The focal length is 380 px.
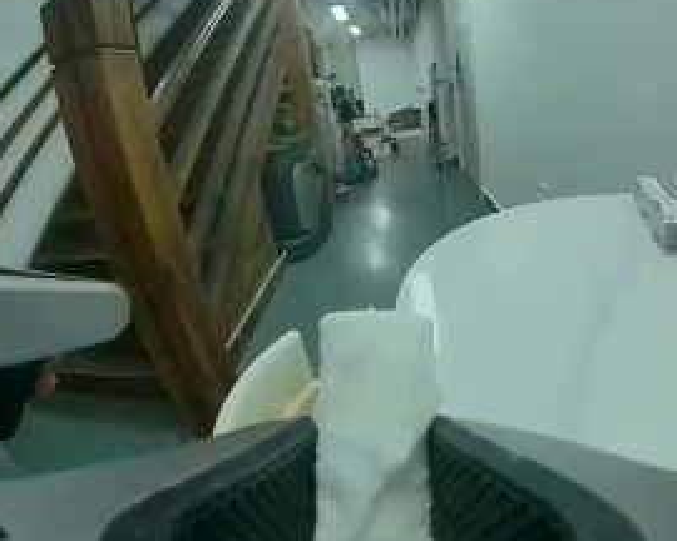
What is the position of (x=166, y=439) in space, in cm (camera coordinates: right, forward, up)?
(-59.3, 121.5, -58.3)

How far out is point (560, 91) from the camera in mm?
1097

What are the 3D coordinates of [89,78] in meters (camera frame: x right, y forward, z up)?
(-0.552, 0.694, 0.403)

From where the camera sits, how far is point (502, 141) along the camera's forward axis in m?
1.95

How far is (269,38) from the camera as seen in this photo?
6.859 ft

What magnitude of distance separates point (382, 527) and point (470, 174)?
3394 millimetres

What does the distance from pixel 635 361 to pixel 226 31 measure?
1927mm

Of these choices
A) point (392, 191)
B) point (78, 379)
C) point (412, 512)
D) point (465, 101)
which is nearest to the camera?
point (412, 512)

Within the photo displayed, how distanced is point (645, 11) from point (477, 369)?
90.4 centimetres

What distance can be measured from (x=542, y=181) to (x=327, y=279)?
3.874ft

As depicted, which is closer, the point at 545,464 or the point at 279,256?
the point at 545,464

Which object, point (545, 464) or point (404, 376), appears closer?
point (545, 464)

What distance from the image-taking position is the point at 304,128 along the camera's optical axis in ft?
8.67

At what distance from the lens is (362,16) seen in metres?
3.86

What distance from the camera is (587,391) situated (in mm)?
203

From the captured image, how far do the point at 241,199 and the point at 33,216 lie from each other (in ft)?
4.32

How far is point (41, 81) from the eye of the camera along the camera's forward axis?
6.109 feet

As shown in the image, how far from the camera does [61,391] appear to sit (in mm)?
1512

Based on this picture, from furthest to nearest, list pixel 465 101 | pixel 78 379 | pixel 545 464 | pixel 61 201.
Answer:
pixel 465 101, pixel 61 201, pixel 78 379, pixel 545 464

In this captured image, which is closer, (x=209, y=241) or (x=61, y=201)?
(x=209, y=241)

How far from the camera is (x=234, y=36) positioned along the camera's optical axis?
1.47m

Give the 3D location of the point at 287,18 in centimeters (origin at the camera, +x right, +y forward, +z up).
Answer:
(-38.4, 227.2, 171.2)

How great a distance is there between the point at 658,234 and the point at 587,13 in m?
0.91
